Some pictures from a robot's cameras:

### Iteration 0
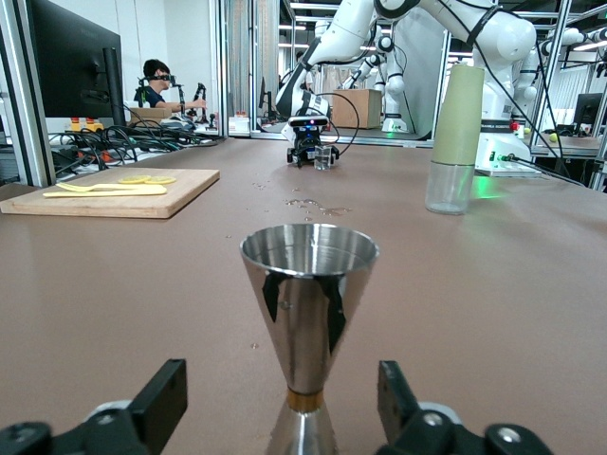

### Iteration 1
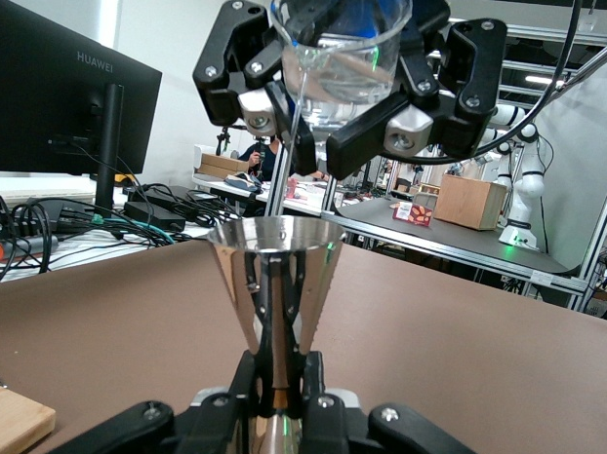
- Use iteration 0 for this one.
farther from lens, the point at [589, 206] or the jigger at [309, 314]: the point at [589, 206]
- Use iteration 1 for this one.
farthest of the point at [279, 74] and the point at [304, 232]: the point at [279, 74]
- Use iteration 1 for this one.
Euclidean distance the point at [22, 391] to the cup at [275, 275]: 0.377 m
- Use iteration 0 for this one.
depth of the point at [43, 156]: 0.659 m
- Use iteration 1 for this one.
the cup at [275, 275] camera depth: 0.109 m
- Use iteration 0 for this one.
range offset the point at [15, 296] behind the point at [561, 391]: 0.081 m
